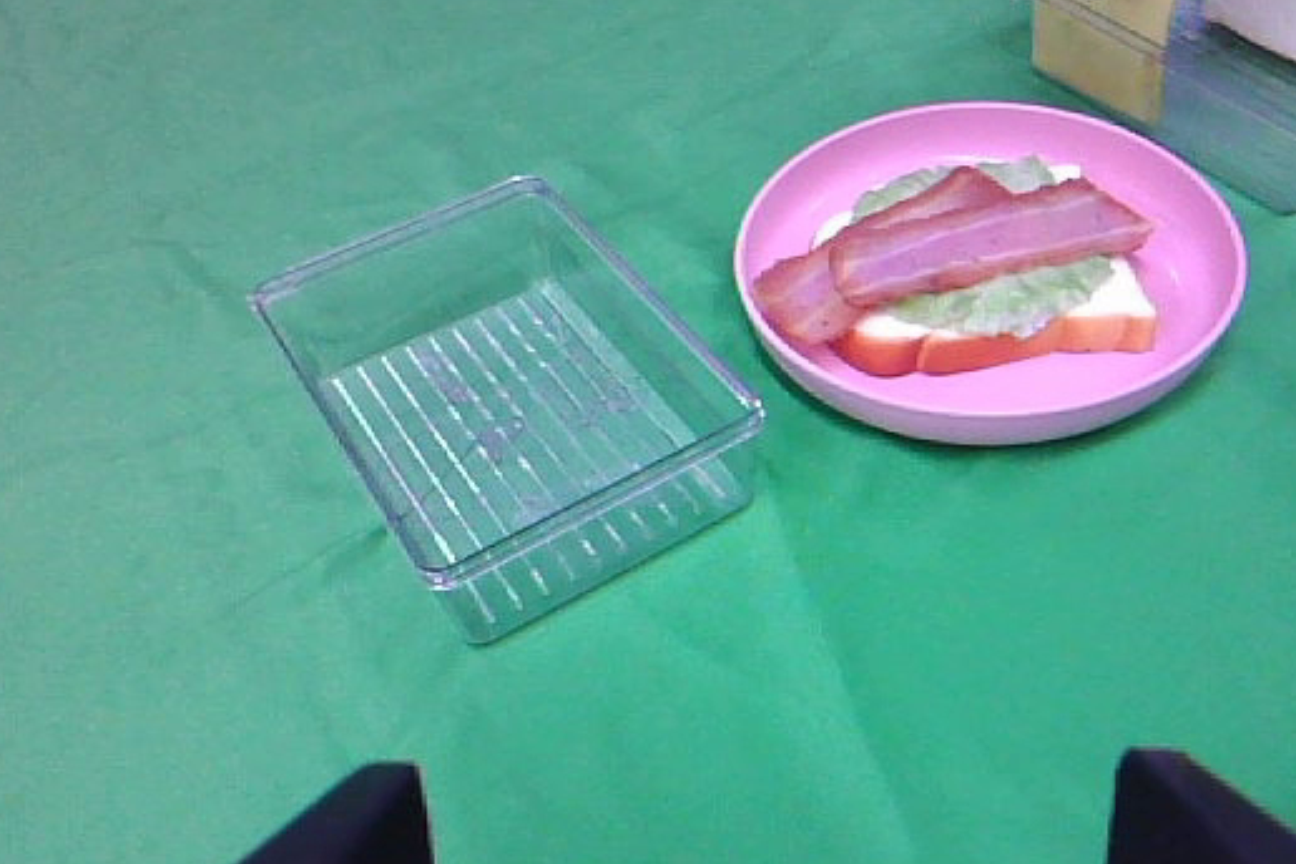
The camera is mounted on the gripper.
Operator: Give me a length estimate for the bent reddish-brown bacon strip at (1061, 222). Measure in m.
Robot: I'd say 0.133 metres.
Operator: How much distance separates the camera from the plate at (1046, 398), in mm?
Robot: Its depth is about 499 millimetres.
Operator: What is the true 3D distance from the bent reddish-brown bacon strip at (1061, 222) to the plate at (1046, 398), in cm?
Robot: Best guess: 8.2 centimetres.
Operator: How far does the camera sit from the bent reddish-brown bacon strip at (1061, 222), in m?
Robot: About 0.526 metres from the camera.
